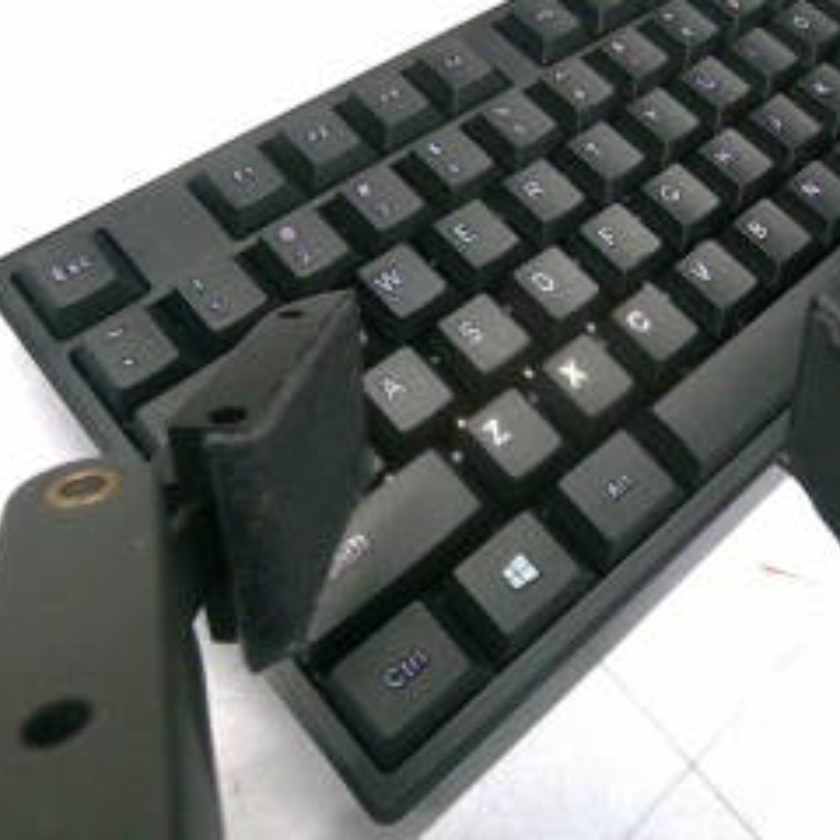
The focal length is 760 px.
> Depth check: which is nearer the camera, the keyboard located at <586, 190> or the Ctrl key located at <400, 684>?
Closer: the Ctrl key
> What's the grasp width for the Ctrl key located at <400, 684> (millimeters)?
Looks like 20mm.
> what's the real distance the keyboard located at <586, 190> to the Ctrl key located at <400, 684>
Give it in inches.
Around 4.3in, point to point.
